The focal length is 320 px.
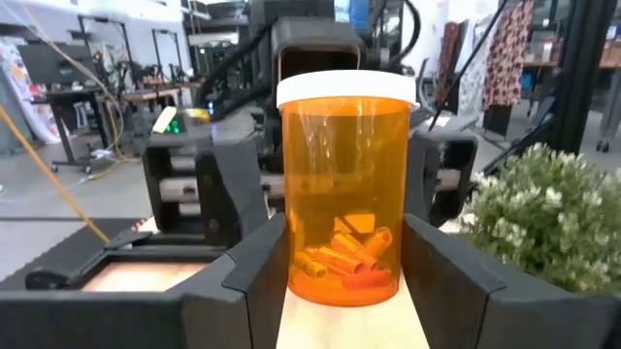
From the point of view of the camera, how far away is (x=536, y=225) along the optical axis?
0.299 meters

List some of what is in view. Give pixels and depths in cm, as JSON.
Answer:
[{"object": "bottle", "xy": [346, 194], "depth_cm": 8.9}]

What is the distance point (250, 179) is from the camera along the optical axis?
14.4 cm

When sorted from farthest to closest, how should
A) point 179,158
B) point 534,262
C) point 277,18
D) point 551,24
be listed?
point 551,24
point 534,262
point 277,18
point 179,158

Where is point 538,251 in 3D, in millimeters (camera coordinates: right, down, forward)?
(215, 71, 297)

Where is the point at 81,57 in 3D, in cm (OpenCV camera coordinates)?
(-274.9, -142.9, 369.6)

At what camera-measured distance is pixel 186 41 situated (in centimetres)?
515.8

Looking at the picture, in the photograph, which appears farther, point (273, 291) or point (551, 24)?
point (551, 24)

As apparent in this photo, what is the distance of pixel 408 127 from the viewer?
0.312ft

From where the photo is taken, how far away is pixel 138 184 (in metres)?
3.329

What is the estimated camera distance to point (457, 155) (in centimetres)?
18.7

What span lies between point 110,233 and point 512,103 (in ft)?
14.498

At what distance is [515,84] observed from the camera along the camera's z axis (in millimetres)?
3737

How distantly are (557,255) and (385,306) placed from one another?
22.0cm

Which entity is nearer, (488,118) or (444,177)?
(444,177)

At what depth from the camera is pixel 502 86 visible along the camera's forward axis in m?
3.806

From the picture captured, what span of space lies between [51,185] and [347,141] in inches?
172.54
